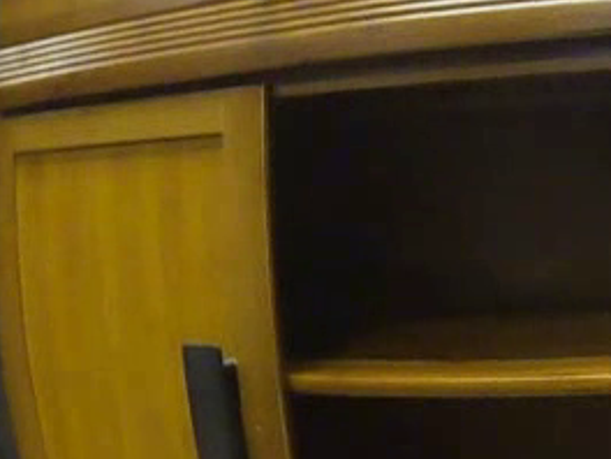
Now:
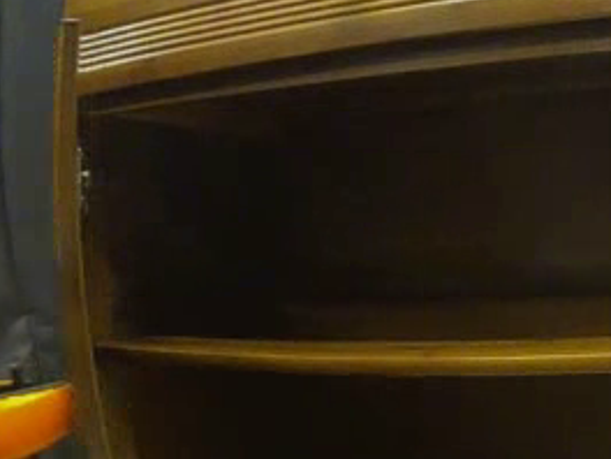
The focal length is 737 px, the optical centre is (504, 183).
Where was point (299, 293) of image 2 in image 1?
hidden
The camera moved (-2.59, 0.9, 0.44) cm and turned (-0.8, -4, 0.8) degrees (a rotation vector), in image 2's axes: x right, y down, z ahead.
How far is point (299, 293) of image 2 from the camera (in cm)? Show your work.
Match in image 1: hidden, so can't triangulate
Estimated depth ≈ 91.5 cm
